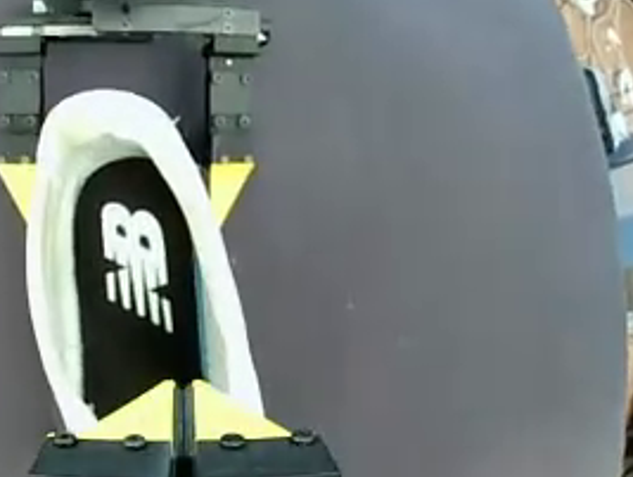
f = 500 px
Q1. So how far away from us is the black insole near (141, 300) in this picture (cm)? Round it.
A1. 21 cm

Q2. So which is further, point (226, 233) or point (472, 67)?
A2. point (472, 67)

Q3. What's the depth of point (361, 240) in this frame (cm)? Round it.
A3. 30 cm

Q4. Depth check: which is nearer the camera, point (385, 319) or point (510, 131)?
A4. point (385, 319)

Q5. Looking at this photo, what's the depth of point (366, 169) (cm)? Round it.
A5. 30 cm

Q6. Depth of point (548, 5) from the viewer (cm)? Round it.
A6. 39 cm

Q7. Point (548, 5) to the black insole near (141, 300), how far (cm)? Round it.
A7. 42 cm

